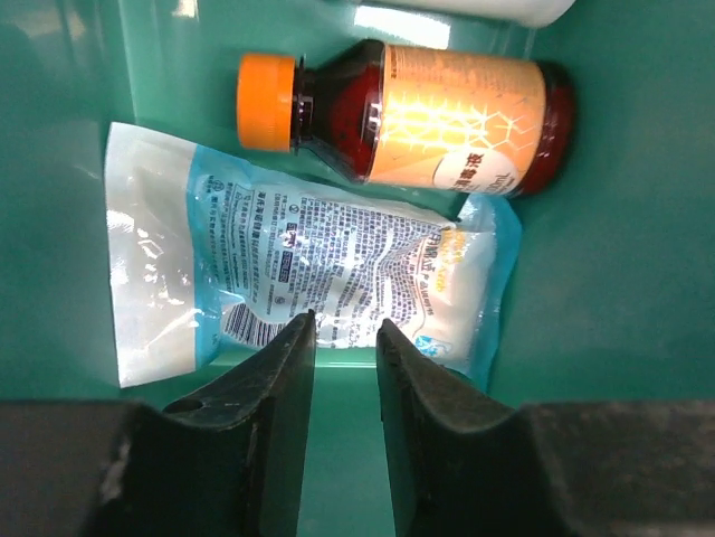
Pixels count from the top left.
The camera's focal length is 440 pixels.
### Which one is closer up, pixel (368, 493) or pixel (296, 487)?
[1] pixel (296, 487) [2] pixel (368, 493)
[1] pixel (296, 487)

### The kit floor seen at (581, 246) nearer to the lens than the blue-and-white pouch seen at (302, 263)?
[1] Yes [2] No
[1] Yes

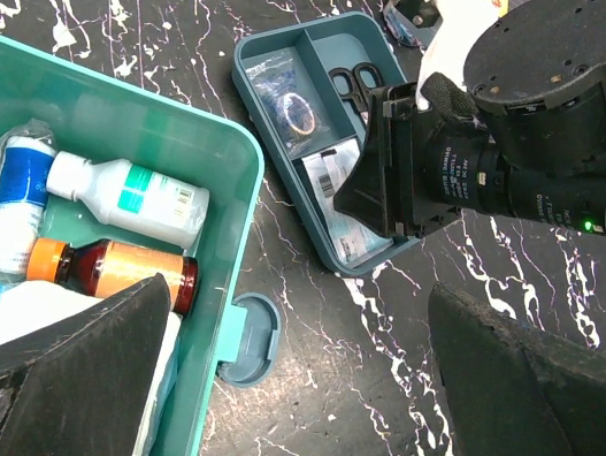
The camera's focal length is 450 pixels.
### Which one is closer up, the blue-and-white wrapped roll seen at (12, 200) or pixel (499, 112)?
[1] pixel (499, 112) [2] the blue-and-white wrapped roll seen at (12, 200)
[1] pixel (499, 112)

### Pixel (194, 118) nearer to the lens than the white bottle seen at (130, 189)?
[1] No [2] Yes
[2] Yes

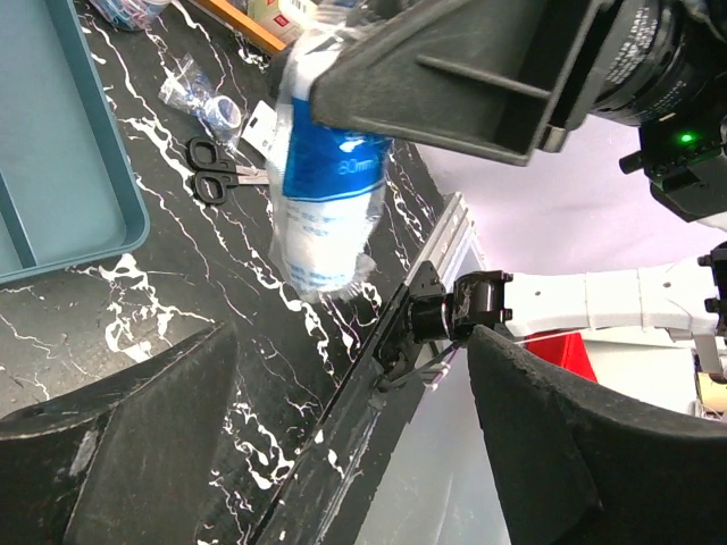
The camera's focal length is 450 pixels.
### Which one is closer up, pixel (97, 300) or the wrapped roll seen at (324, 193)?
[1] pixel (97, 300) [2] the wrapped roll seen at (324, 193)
[2] the wrapped roll seen at (324, 193)

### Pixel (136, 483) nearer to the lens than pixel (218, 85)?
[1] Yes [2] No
[1] Yes

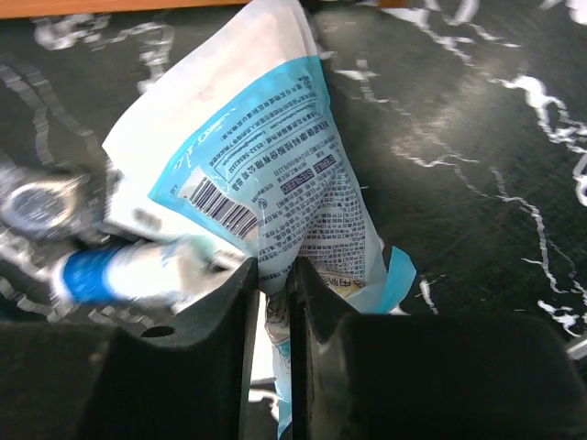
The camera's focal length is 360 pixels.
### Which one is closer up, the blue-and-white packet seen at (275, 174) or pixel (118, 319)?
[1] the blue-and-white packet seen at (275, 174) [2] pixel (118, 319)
[1] the blue-and-white packet seen at (275, 174)

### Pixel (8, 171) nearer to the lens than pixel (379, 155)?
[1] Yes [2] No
[2] No

